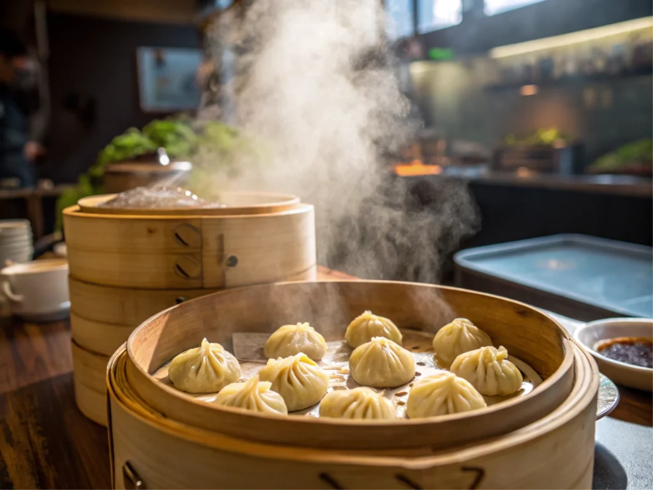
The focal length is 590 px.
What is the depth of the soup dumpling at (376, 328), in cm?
46.4
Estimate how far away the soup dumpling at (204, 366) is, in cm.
38.9
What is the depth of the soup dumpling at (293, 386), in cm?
37.9
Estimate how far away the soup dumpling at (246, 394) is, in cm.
33.6
